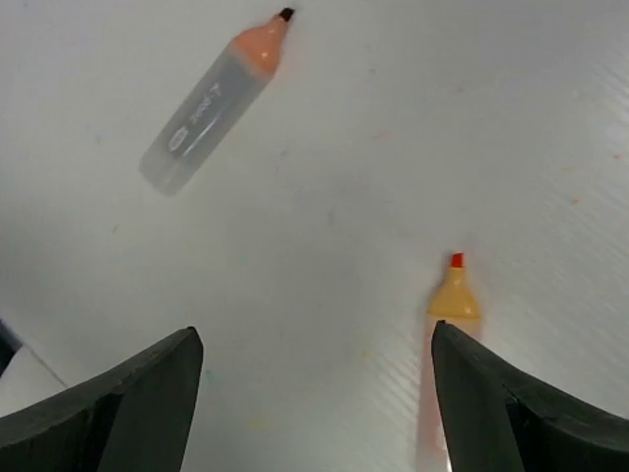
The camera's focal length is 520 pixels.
Q1. What left-right shift would put the TCP in line with the orange marker at [245, 66]? A rough figure will do.
A1. 0.03 m left

Q2. remaining gripper advance to the orange marker at [245, 66]? A rough figure will do.
A2. 0.14 m

